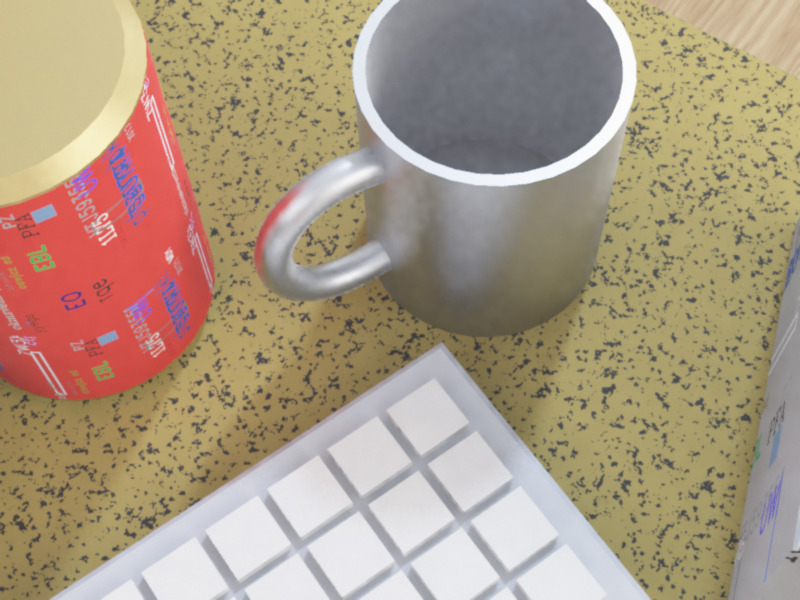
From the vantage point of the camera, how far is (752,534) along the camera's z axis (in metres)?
0.322

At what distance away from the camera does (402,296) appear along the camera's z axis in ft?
1.220

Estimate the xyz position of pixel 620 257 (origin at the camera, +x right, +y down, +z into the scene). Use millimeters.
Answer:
(66, -13, 384)

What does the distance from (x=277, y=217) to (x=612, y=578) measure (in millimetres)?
124

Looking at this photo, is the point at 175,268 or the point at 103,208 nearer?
the point at 103,208

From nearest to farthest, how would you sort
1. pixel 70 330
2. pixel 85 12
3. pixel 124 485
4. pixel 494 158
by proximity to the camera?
pixel 85 12 < pixel 70 330 < pixel 124 485 < pixel 494 158

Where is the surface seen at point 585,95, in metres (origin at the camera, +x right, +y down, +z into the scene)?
(0.051, -0.057, 0.355)

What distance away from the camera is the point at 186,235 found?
0.339m

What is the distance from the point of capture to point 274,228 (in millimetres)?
318

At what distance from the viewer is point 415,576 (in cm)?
32.7

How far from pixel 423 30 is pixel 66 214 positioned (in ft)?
0.377

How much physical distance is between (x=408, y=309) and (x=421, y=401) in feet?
0.127

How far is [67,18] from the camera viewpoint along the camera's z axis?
0.954 ft

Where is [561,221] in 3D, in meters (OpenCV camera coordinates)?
(0.041, -0.020, 0.324)

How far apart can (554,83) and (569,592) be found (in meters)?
0.141

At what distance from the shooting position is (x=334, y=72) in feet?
1.375

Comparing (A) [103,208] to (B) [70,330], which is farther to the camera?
(B) [70,330]

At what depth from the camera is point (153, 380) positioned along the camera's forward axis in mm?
369

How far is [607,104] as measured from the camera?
0.341m

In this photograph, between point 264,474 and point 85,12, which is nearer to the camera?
point 85,12

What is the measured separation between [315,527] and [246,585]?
23 millimetres

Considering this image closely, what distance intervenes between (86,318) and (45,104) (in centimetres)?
6.4

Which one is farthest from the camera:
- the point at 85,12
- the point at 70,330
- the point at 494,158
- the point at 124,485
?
the point at 494,158
